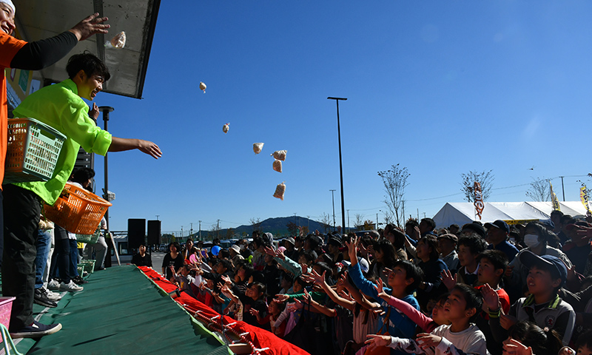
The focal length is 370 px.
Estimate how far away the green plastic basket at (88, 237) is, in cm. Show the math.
Edge pixels: (76, 239), (100, 232)
Physical size parallel to the image plane ≈ 32.1 cm
Apparent size = √((100 - 76)² + (239 - 232)²) = 25 px
Distance = focal length · physical size / apparent size = 370 · 32.1 / 25 = 475.1 cm
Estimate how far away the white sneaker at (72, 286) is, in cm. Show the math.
Edge pixels: (59, 285), (83, 287)
Physical size parallel to the image plane ≈ 31.1 cm
Apparent size = √((83 - 59)² + (287 - 285)²) = 24 px
Distance = focal length · physical size / apparent size = 370 · 31.1 / 24 = 479.5 cm
